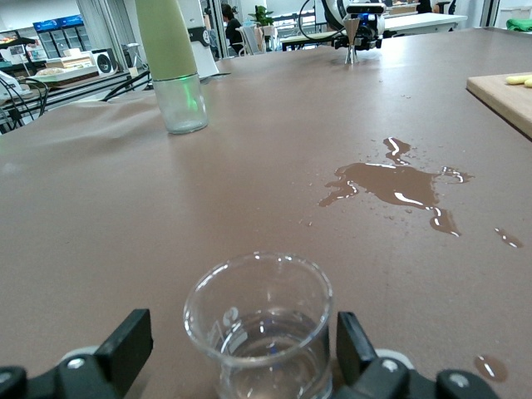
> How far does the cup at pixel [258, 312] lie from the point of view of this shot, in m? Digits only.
0.175
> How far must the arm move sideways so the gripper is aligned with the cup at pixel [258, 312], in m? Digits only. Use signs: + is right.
+0.005
